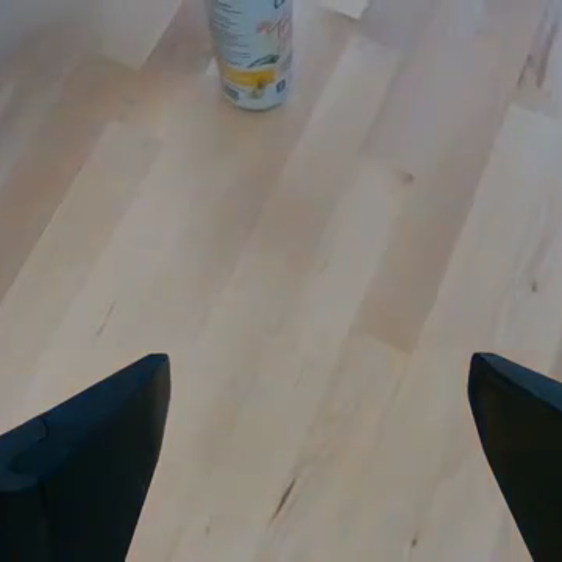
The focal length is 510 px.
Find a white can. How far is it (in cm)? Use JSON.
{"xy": [250, 22], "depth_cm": 31.1}
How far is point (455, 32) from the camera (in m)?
0.420
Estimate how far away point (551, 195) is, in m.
0.387
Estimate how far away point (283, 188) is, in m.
0.383
